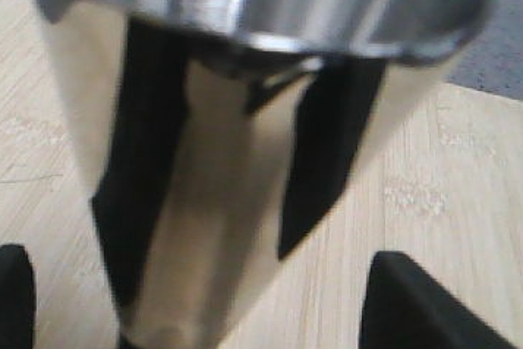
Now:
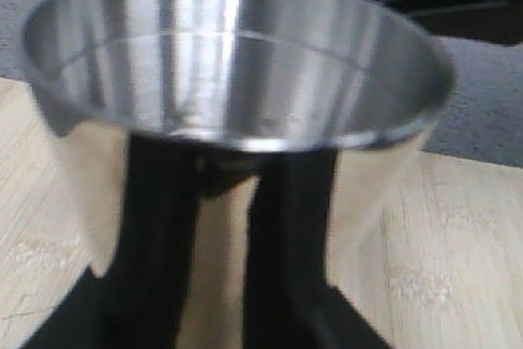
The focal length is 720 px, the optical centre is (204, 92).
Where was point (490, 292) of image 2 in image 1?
[485, 209]
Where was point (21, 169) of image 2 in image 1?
[17, 52]
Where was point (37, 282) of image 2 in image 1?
[26, 155]
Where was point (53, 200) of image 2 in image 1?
[48, 83]
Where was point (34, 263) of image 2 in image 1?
[24, 137]
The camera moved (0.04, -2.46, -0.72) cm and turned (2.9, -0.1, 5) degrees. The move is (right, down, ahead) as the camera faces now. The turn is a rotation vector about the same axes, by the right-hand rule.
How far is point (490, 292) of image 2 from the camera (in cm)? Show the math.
In image 1: (485, 209)
Lens distortion: small
Corrected for the turn = (485, 209) rotated by (-2.9, 0.1, -5) degrees = (500, 221)
Disparity in y = 221 - 292 = -71 px
Pixels from centre = 221 - 92 = 129 px
Depth = (focal length × move down - pixels from centre × move ahead) / disparity = (720 × (-2.46) - 129 × (-0.72)) / (-71) = (-1771.2 - (-92.88)) / (-71) = -1678.32 / (-71) = 23.6 cm
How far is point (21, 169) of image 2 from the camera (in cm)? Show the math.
In image 1: (17, 52)
Lens distortion: small
Corrected for the turn = (17, 52) rotated by (-2.9, 0.1, -5) degrees = (17, 105)
Disparity in y = 105 - 169 = -64 px
Pixels from centre = 105 - 92 = 13 px
Depth = (focal length × move down - pixels from centre × move ahead) / disparity = (720 × (-2.46) - 13 × (-0.72)) / (-64) = (-1771.2 - (-9.36)) / (-64) = -1761.84 / (-64) = 27.5 cm
